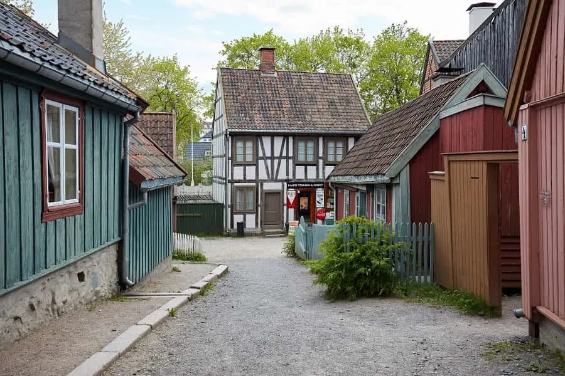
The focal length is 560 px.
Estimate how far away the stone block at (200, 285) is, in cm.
1066.4
